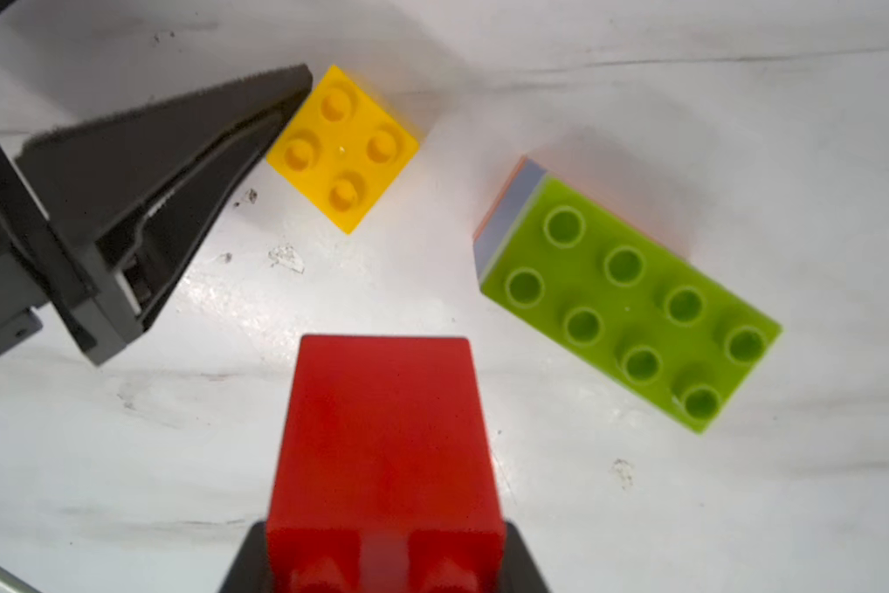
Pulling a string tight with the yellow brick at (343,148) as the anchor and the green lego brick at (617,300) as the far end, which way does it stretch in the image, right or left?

right

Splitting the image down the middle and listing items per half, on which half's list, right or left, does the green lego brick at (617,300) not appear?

left

